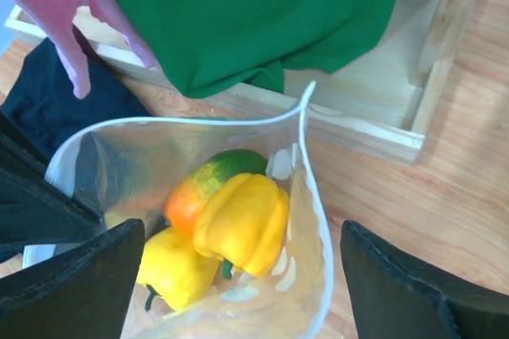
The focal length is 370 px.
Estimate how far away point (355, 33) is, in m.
0.44
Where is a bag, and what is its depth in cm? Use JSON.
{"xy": [120, 167], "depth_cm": 21.1}
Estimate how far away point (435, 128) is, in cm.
40.9
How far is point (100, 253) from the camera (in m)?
0.11
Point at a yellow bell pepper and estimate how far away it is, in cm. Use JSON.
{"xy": [242, 224], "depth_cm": 29.6}
